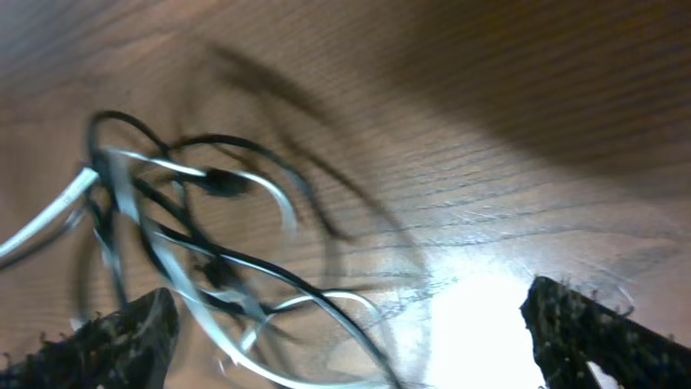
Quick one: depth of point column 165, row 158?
24.1 centimetres

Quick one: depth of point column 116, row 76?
25.0 centimetres

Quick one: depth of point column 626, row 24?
13.1 centimetres

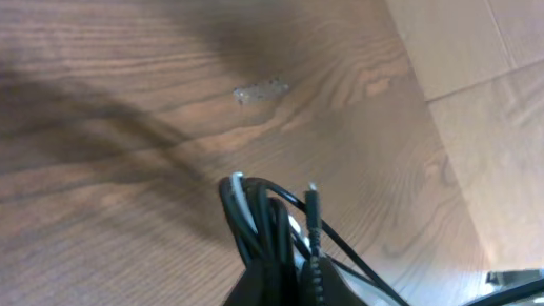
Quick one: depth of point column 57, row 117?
20.2 centimetres

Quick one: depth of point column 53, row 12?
21.7 centimetres

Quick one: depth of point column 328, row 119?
41.3 centimetres

